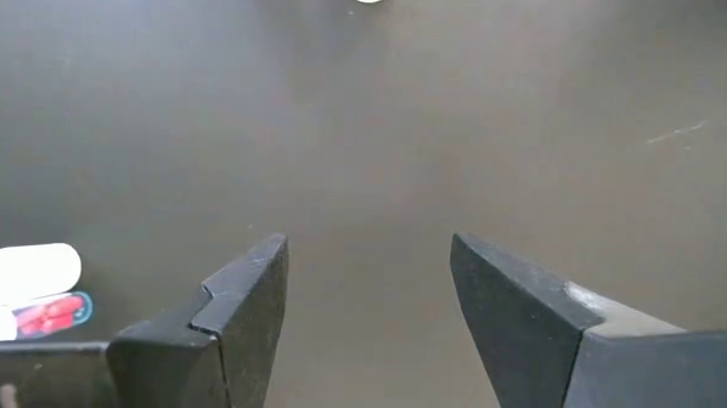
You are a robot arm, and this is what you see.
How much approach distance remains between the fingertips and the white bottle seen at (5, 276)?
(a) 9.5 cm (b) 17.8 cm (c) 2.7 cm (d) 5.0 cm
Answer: (a) 9.5 cm
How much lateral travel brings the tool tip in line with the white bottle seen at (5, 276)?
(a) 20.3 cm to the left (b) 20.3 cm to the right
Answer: (a) 20.3 cm to the left
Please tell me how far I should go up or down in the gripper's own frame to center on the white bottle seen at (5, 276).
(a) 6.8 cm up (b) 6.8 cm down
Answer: (b) 6.8 cm down
